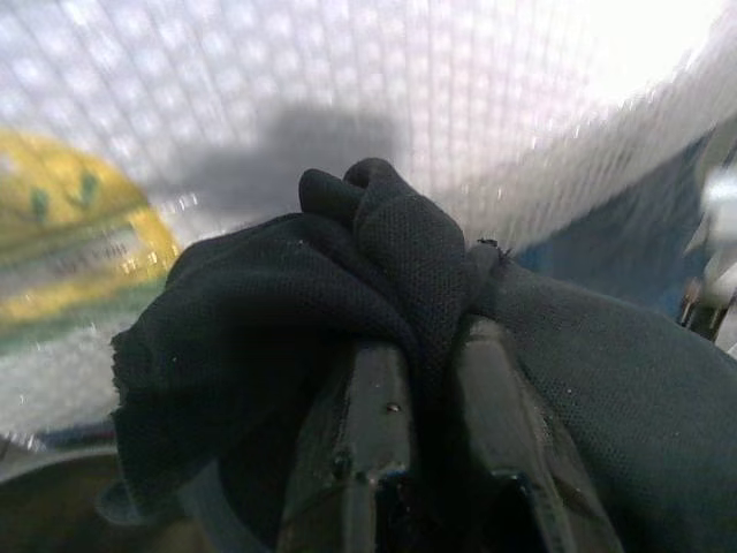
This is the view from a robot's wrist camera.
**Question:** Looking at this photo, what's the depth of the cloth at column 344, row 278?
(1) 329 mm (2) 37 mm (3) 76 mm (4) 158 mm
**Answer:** 3

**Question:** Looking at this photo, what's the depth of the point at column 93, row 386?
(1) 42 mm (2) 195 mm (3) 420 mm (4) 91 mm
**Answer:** 2

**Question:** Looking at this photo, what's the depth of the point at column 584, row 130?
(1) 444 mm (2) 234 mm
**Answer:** 2

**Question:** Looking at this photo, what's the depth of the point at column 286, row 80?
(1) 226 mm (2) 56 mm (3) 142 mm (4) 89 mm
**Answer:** 3

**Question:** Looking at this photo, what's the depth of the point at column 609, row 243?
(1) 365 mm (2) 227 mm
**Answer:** 1

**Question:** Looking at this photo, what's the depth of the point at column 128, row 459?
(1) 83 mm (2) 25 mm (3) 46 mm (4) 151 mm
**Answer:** 1

